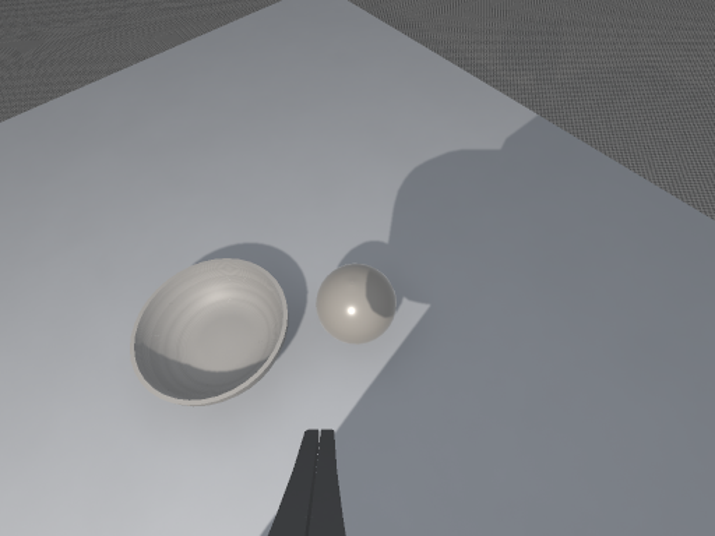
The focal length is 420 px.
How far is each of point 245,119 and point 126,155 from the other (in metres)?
0.132

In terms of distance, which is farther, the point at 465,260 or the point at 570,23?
the point at 570,23

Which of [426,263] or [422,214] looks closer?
[426,263]

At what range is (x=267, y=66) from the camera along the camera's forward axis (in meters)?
0.519

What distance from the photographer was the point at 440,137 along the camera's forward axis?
16.63 inches

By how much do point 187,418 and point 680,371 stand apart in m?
0.335

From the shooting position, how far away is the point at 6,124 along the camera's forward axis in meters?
0.501

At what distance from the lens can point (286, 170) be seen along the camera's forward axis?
0.416 metres

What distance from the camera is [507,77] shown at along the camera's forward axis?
1700 mm

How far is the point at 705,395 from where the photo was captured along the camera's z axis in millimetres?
270

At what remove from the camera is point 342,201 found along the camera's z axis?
0.388 meters

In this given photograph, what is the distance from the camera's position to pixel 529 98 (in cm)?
161.8

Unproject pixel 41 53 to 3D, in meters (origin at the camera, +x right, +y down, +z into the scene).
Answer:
(-1.611, -1.092, 2.142)

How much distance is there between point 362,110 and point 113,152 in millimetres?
273

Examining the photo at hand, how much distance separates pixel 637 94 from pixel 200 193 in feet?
5.817

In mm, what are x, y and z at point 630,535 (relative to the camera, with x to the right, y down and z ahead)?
(152, 149, 235)

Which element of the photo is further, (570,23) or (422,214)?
(570,23)

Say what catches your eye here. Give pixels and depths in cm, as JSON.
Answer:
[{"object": "ball", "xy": [356, 303], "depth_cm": 26.8}, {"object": "bowl", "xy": [210, 332], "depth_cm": 32.2}]
